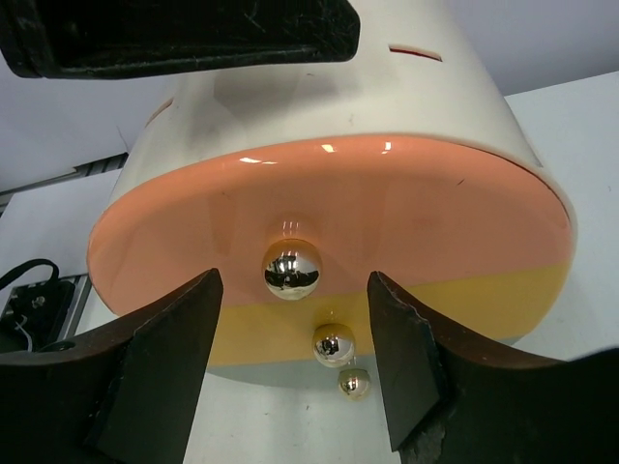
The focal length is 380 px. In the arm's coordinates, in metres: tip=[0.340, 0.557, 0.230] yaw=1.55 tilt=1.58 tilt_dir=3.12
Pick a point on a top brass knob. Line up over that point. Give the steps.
Top brass knob: at (291, 269)
Going straight down, the gripper lands at: (293, 279)
Offset right in the image ≈ 0.003 m
Offset up in the image ≈ -0.005 m (as if seen from straight overhead; perspective puts the point's pixel above the landing spot)
Image right, in the arm's axes = (cos(yaw), sin(yaw)) = (cos(1.55), sin(1.55)) = (0.021, 1.000)
Image up, in the arm's axes = (-sin(yaw), cos(yaw)) = (-1.000, 0.021)
Move = offset right × image right + offset up × image up = 0.003 × (0.021, 1.000) + (-0.005) × (-1.000, 0.021) = (0.005, 0.003) m
New position = tip + move = (0.340, 0.557) + (0.005, 0.003) = (0.345, 0.560) m
Distance to move = √(0.005² + 0.003²) = 0.006 m
Lined up to begin with (within 0.02 m)? 0.006 < 0.02, so yes
